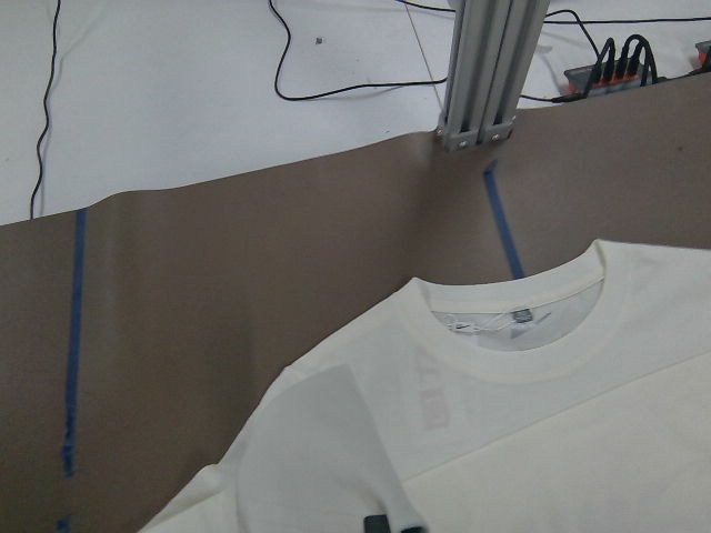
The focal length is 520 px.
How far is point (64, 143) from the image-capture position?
2.248 feet

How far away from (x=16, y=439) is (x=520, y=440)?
413 millimetres

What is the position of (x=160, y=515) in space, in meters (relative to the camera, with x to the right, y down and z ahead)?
(-0.151, 0.190, 0.398)

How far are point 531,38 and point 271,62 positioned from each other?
0.423 m

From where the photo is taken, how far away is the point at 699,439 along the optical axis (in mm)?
390

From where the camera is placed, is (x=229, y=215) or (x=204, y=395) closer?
(x=204, y=395)

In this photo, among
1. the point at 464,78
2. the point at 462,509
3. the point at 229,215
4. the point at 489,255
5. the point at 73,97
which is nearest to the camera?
the point at 462,509

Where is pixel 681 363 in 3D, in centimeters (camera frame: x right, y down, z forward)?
(26.2, 7.6, 41.4)

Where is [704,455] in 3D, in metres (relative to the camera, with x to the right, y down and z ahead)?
(0.262, 0.140, 0.385)

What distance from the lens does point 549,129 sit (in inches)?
20.23

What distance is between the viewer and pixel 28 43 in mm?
765

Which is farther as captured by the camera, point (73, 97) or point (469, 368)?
point (73, 97)

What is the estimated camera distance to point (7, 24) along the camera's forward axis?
0.784 m

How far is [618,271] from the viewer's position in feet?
1.473

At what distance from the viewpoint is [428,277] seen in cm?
46.2

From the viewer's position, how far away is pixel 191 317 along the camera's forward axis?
46.3 cm

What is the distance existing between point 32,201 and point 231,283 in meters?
0.358

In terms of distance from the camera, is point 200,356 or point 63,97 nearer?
point 200,356

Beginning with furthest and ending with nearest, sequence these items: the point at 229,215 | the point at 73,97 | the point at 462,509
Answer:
1. the point at 73,97
2. the point at 229,215
3. the point at 462,509

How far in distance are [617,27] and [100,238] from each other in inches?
27.47

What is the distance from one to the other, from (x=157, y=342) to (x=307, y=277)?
14.4 centimetres

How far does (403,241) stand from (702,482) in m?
0.296

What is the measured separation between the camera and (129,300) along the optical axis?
1.554ft
